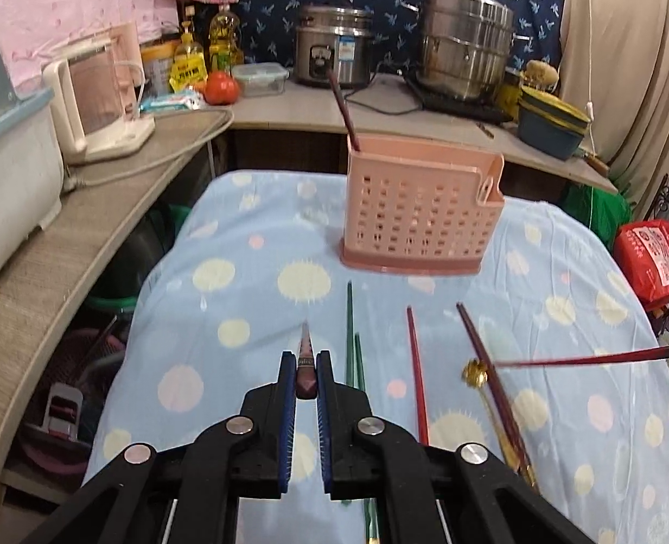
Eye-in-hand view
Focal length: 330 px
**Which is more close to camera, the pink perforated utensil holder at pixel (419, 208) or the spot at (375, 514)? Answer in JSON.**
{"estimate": "spot at (375, 514)"}

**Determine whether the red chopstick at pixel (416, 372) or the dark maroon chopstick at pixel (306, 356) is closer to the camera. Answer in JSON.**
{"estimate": "dark maroon chopstick"}

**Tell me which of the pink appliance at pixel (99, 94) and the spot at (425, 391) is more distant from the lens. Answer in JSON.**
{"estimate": "pink appliance at pixel (99, 94)"}

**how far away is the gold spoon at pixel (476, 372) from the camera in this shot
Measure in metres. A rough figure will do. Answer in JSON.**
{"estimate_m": 0.30}

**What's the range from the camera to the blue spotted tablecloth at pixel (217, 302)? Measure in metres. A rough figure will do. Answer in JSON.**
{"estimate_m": 0.35}

